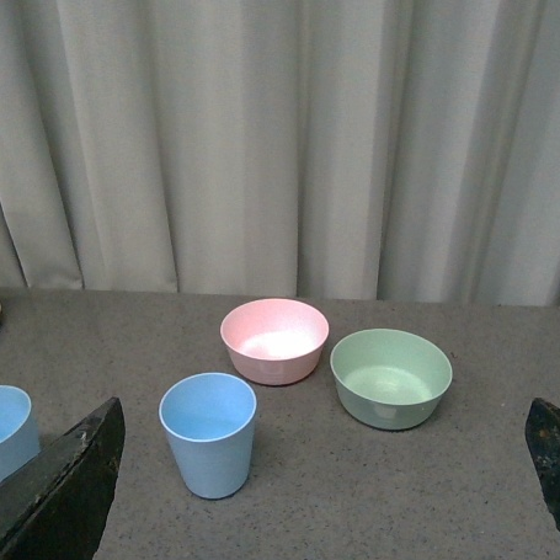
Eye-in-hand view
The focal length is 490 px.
### I want to know the distance between the gripper fingertips and the blue cup seen at <207, 411>. Measure in inches. Format: JSON
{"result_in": 13.9}

